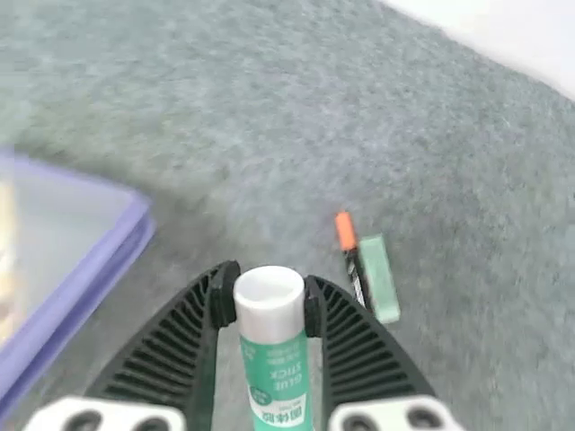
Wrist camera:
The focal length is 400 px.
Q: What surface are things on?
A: A mottled grey surface
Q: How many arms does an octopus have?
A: An octopus has eight arms.
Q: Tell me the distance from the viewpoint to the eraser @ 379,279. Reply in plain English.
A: The eraser @ 379,279 sits about 29.8 cm away.
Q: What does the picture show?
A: A black gripper is around a green tube with a white cap, above a grey surface with a pen-like item, a pale green block and part of a purple-edged bin.
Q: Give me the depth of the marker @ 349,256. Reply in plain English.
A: About 29.7 cm from the camera.
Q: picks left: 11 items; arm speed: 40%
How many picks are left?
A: 11 items
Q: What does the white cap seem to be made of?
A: Plastic
